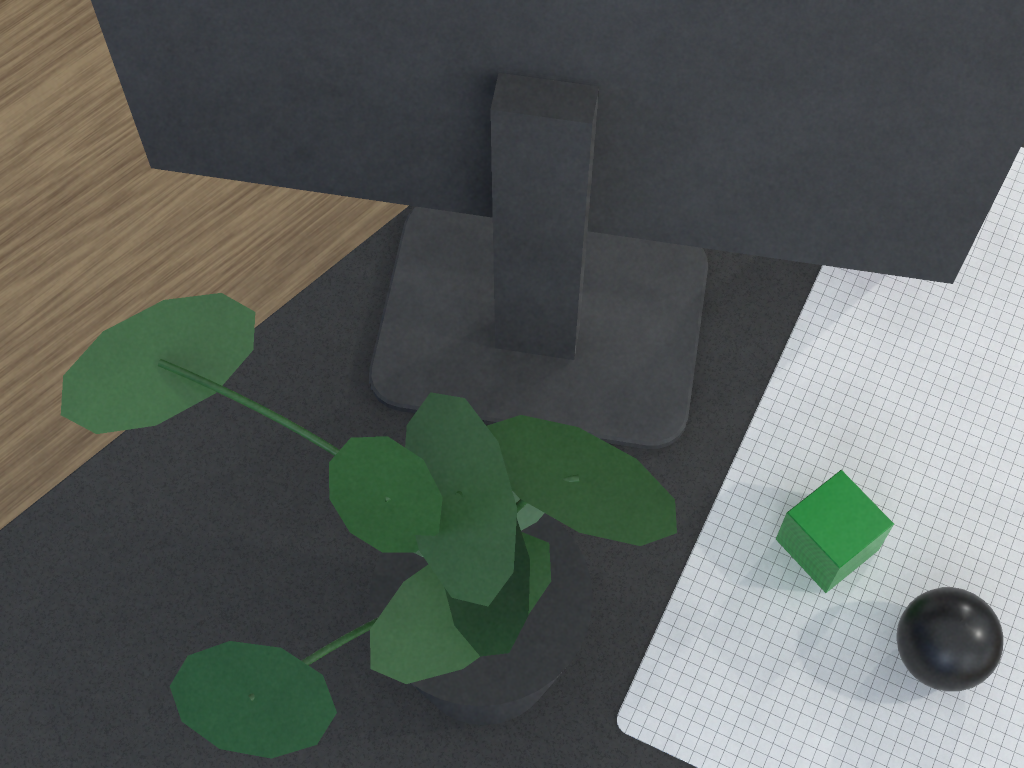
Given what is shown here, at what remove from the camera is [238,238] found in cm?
189.3

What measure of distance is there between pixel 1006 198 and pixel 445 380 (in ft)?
1.429

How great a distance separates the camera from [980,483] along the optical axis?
1.037m

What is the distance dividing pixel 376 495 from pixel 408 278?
408 millimetres

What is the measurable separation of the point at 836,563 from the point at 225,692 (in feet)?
1.283

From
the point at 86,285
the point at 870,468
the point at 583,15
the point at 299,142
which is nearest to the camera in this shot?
the point at 583,15

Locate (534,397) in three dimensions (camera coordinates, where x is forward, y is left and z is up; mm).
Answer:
(1056, -15, -9)

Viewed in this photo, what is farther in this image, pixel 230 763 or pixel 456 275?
pixel 456 275

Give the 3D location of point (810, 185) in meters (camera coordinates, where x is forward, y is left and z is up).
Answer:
(0.889, -0.170, 0.113)

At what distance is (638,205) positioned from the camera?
936 millimetres

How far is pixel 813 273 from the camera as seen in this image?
111.2 cm

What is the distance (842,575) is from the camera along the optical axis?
0.991 metres

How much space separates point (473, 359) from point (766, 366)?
203 mm

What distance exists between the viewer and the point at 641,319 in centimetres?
108.4

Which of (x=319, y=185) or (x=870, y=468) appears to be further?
(x=870, y=468)

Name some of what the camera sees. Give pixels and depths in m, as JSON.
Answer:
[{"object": "ball", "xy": [950, 639], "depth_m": 0.925}]

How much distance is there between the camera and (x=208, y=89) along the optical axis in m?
0.906

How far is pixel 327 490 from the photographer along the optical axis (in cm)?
103.6
